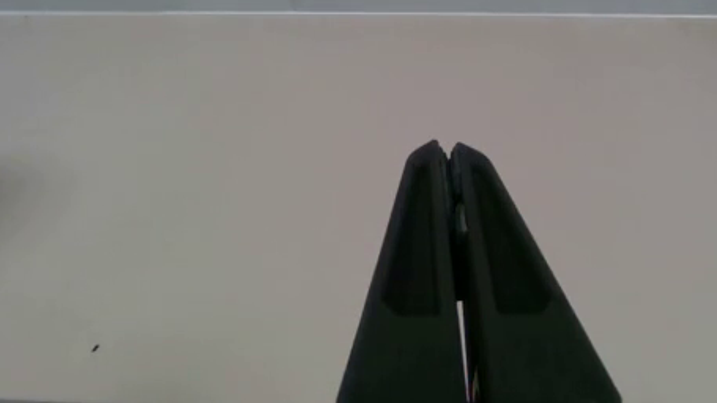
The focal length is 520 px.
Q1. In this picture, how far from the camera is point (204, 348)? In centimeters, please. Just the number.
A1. 36.6

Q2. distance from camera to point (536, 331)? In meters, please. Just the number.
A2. 0.070

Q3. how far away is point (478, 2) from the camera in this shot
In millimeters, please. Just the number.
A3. 673

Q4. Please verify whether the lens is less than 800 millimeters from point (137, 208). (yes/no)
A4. yes

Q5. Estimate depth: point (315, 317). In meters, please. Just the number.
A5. 0.373

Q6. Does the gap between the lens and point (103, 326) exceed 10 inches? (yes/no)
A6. yes

